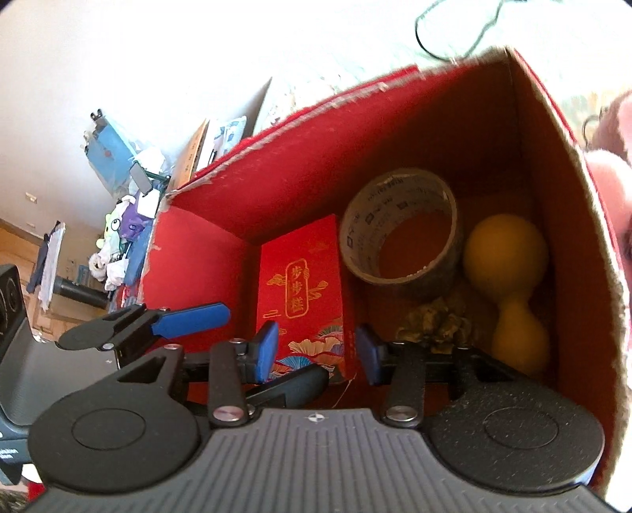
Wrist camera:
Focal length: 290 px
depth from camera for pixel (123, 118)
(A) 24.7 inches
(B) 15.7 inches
A
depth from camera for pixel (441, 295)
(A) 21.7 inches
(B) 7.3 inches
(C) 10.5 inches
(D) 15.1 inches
B
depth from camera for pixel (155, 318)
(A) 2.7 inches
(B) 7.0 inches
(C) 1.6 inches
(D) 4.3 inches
B
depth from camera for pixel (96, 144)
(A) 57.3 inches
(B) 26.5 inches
B
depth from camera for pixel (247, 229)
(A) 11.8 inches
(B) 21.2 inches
A
